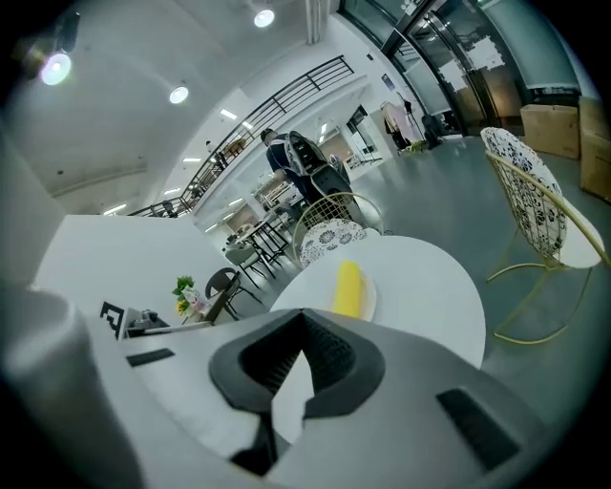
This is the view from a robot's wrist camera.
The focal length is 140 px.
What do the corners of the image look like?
The corners are dark, as the wide fisheye view fades to black around its edge.
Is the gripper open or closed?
The gripper's jaws look open, with a gap between them and nothing held.
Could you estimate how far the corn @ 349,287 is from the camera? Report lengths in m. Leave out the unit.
0.28
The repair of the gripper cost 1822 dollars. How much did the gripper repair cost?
1822 dollars
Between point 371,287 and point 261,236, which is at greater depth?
point 261,236
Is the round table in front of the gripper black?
No, the round table is white.
